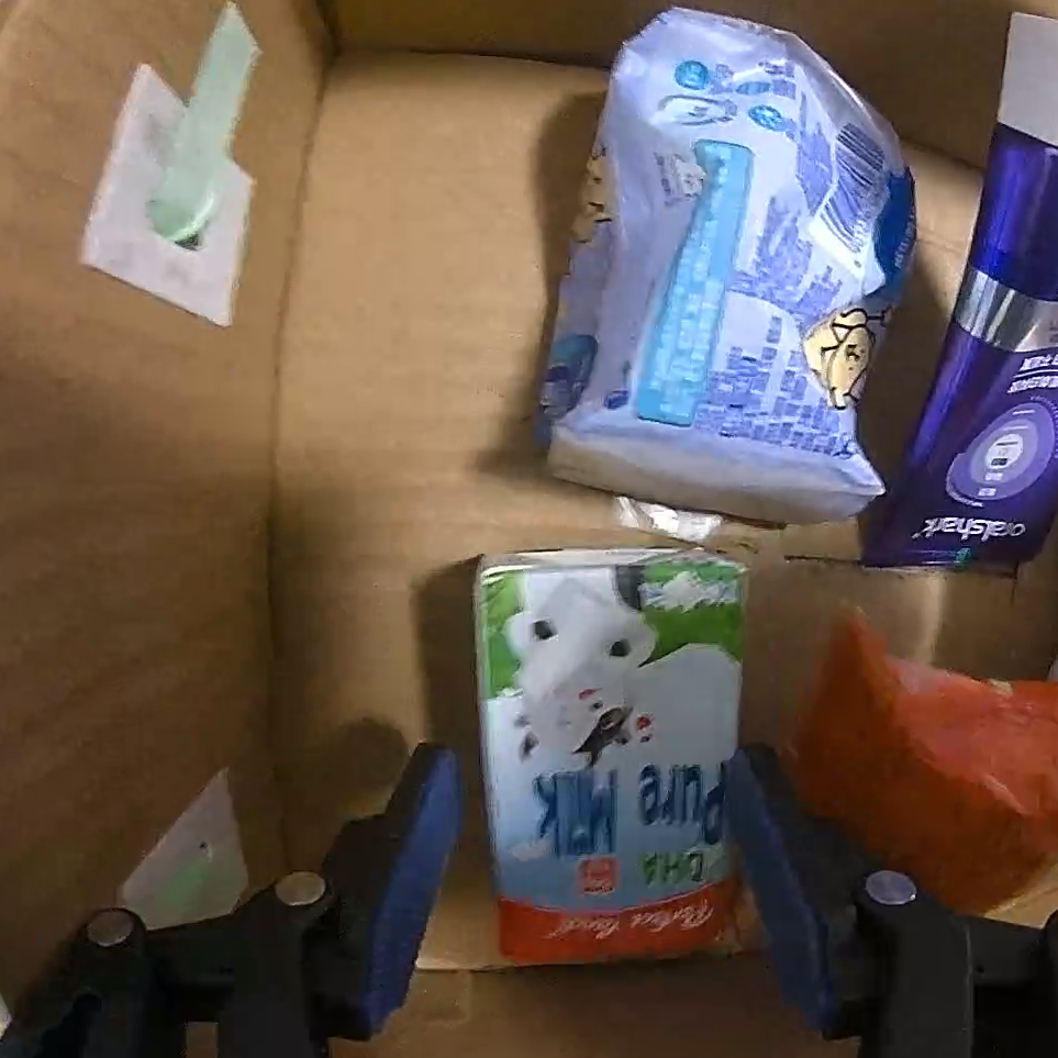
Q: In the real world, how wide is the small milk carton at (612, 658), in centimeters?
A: 4.2 cm.
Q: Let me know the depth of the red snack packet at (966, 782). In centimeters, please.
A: 8.9 cm.
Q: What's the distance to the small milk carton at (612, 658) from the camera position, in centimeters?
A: 10.4 cm.
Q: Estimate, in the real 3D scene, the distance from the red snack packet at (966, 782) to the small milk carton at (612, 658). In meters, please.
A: 0.060 m.
